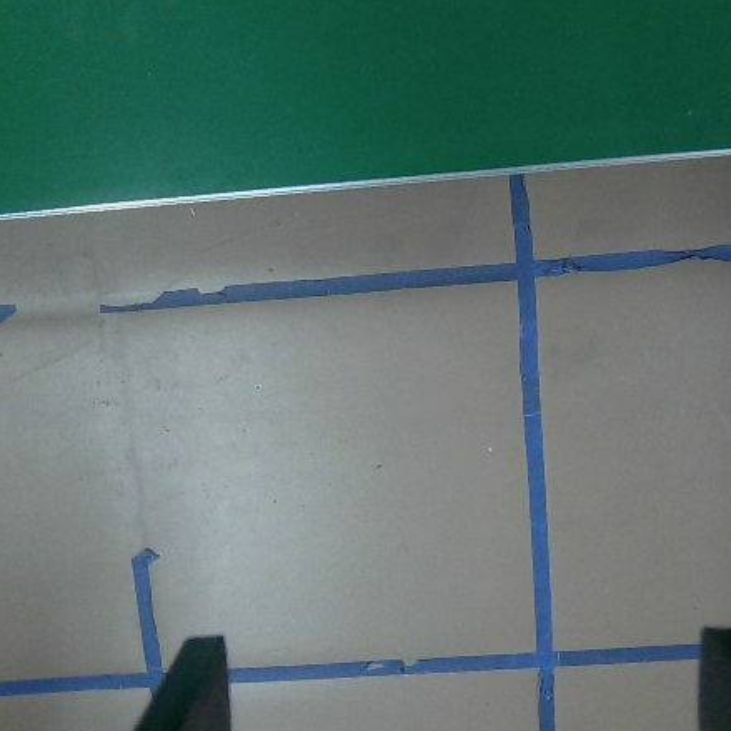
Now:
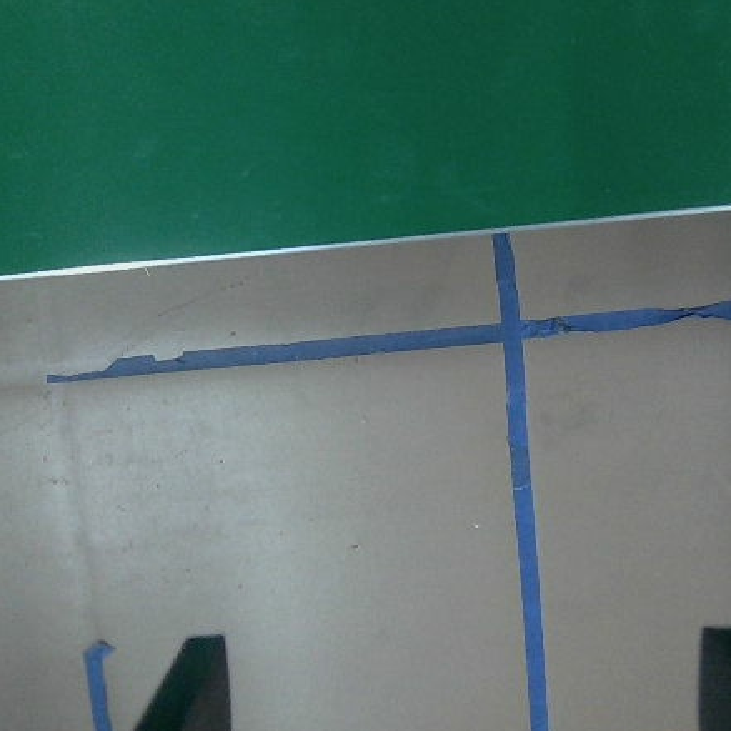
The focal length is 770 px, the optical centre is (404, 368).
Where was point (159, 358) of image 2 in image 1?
[202, 291]
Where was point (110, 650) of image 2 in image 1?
[156, 557]
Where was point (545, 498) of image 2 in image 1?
[553, 425]
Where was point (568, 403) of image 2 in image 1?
[577, 337]
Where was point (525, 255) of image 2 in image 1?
[539, 197]
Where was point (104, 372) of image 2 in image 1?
[152, 303]
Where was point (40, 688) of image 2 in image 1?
[92, 591]
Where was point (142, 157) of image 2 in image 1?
[194, 100]
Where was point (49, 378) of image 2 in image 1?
[102, 308]
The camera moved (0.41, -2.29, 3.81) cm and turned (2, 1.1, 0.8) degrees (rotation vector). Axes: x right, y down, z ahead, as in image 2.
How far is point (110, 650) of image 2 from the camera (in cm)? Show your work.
Same point in image 1: (156, 557)
Lens distortion: small
With the camera's turn undone = (156, 557) rotated by (-2, -1.1, -0.8) degrees = (140, 591)
Disparity in y = 591 - 650 = -59 px
Pixels from centre = 591 - 368 = 223 px
Depth = (focal length × move down - pixels from centre × move ahead) / disparity = (770 × (-2.29) - 223 × 3.81) / (-59) = (-1763.3 - 849.63) / (-59) = -2612.93 / (-59) = 44.3 cm
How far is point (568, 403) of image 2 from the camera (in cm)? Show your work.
Same point in image 1: (577, 337)
Lens distortion: small
With the camera's turn undone = (577, 337) rotated by (-2, -1.1, -0.8) degrees = (561, 362)
Disparity in y = 362 - 403 = -41 px
Pixels from centre = 362 - 368 = -6 px
Depth = (focal length × move down - pixels from centre × move ahead) / disparity = (770 × (-2.29) - (-6) × 3.81) / (-41) = (-1763.3 - (-22.86)) / (-41) = -1740.44 / (-41) = 42.4 cm
